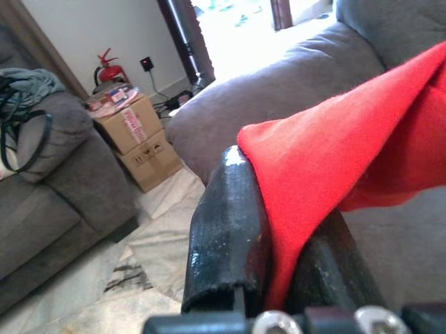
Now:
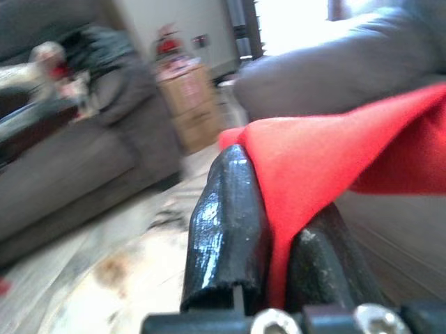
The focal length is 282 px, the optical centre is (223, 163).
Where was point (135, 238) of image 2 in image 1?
[87, 308]
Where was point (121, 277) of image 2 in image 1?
out of view
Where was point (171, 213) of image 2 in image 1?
[131, 267]
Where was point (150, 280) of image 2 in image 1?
out of view
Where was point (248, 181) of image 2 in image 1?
moved
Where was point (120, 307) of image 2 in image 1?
out of view
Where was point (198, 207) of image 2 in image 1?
on the gripper
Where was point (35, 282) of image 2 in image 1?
out of view
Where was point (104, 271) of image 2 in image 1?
out of view
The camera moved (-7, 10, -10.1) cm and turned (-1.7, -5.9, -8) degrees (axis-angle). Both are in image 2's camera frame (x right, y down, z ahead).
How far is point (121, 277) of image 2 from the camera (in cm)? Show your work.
Match in image 1: out of view, so can't triangulate
Depth by eye ≈ 99.7 cm
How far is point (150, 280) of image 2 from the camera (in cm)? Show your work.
Match in image 1: out of view, so can't triangulate
Depth by eye ≈ 96.0 cm
